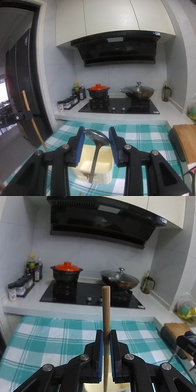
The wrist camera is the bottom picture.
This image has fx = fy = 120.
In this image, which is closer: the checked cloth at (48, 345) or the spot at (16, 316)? the checked cloth at (48, 345)
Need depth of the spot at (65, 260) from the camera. 109.9 centimeters
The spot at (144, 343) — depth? 58.1 centimeters
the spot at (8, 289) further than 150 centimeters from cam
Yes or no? no
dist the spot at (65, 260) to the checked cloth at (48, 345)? 83.5 centimeters
